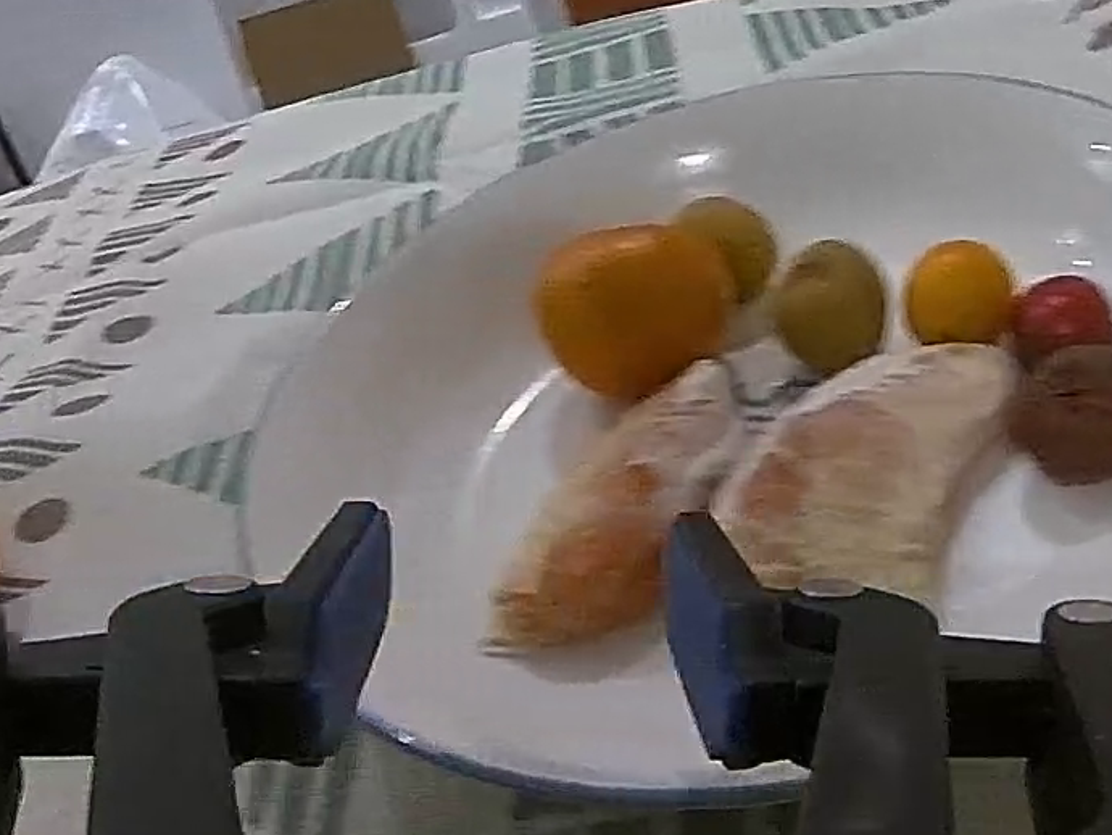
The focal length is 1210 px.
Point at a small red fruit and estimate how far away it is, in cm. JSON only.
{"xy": [1064, 311], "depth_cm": 21.6}
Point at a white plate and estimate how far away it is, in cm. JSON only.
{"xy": [427, 407], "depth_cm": 27.1}
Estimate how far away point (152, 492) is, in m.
0.300
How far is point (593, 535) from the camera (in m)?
0.213
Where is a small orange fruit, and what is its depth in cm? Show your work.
Position in the image: (634, 305)
Opposite edges: (551, 353), (718, 252)
Apparent size = √((718 − 551)² + (353 − 252)²) = 195 px
True size ≈ 4.2 cm
Depth = focal length × true size ÷ apparent size = 1210 × 4.2 ÷ 195 = 26.1 cm
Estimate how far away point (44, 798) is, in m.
0.215
